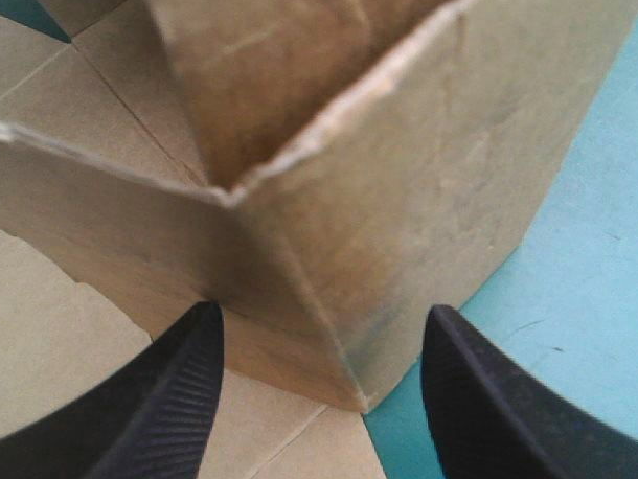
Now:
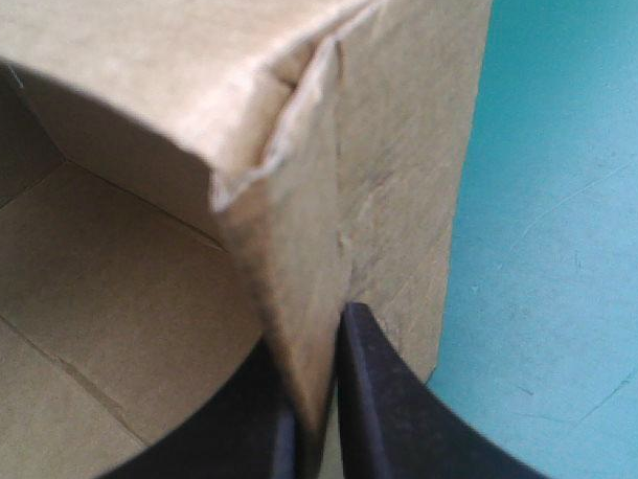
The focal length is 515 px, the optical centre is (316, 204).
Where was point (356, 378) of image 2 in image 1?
on the gripper
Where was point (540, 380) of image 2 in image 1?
[611, 224]
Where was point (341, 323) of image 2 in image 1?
on the gripper
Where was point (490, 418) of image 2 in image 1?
[558, 254]
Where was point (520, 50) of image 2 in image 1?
out of view
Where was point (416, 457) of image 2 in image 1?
on the gripper
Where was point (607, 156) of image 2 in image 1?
out of view
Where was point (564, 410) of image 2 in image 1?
[631, 251]
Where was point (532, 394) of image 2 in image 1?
[602, 236]
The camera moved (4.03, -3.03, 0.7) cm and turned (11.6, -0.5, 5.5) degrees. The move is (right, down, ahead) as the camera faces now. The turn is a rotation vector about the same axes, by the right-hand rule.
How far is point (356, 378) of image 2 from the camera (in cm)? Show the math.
Match in image 1: it moves with the camera, so can't triangulate
Depth by eye ≈ 8.7 cm
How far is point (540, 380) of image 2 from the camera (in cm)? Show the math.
Match in image 1: (611, 224)
Lens distortion: small
Without the rotation = (611, 224) rotated by (-11.6, 0.5, -5.5) degrees = (630, 301)
Disparity in x = 630 − 540 = 90 px
Pixels from centre = 630 − 316 = 314 px
Depth = (focal length × move right − pixels from centre × move ahead) ÷ disparity = (515 × 4.03 − 314 × 0.7) ÷ 90 = (2075.45 − 219.8) ÷ 90 = 1855.65 ÷ 90 = 20.6 cm
